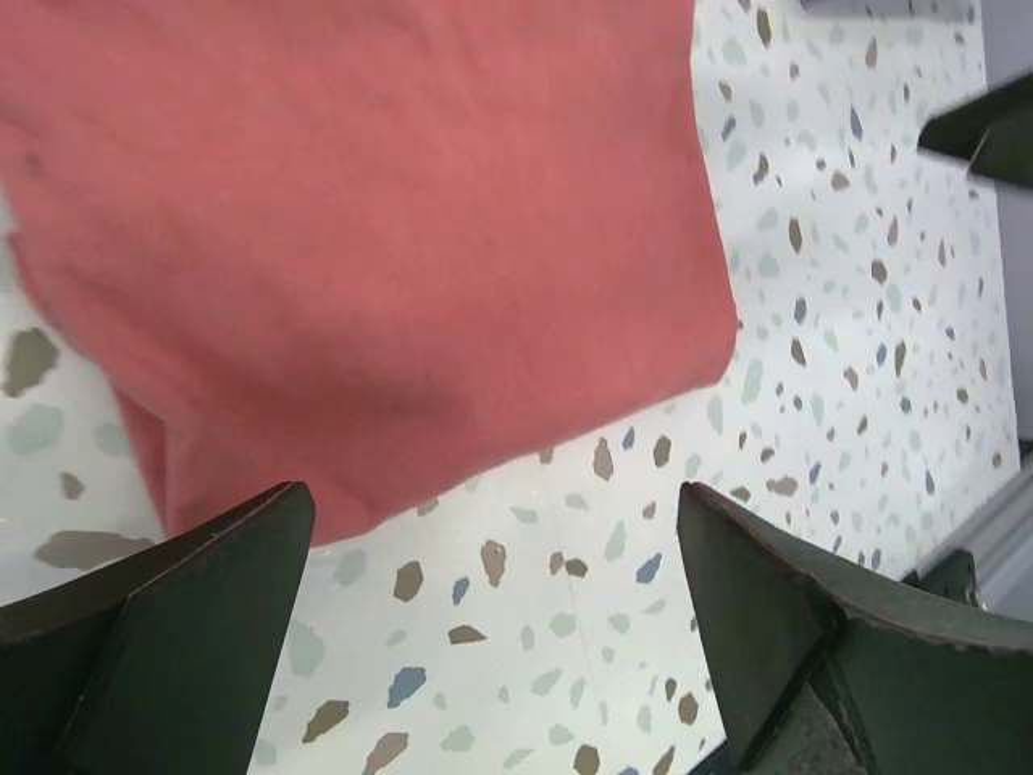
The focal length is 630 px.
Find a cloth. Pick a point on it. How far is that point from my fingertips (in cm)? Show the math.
Where the fingertips would meet: pixel (492, 496), depth ≈ 14.8 cm
Cloth: pixel (367, 249), depth ≈ 19.6 cm
Forward = object depth − fingertip depth = 19.6 − 14.8 = 4.8 cm
Right of the fingertips ≈ -4.2 cm
Down from the fingertips ≈ -6.9 cm
Total distance = √(forward² + right² + down²) = √(4.8² + (-4.2)² + (-6.9)²) = 9.4 cm
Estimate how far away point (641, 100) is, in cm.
26.3
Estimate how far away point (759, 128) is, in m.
0.358
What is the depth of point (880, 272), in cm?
43.4
